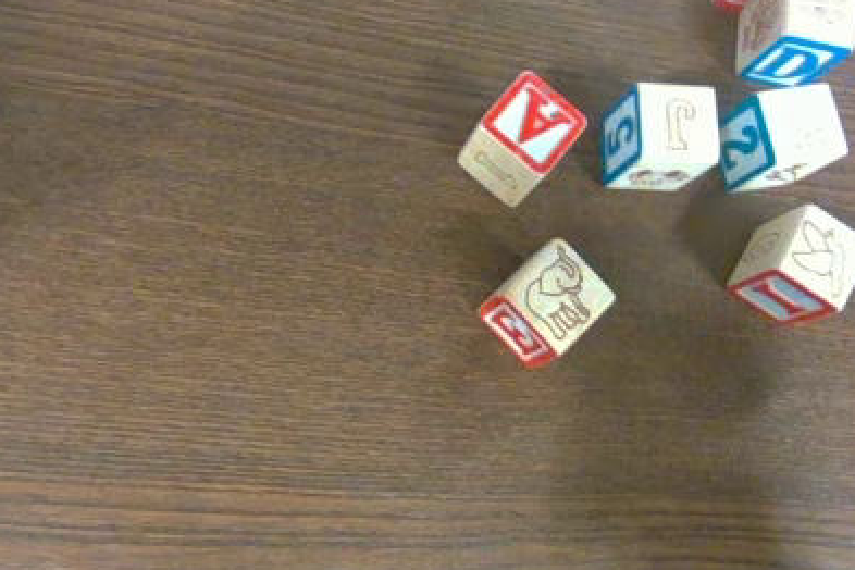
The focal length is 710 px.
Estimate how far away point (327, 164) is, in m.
0.273
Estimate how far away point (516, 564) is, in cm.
25.9
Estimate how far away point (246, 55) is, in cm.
27.6
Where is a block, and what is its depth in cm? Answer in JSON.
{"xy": [551, 301], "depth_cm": 24.2}
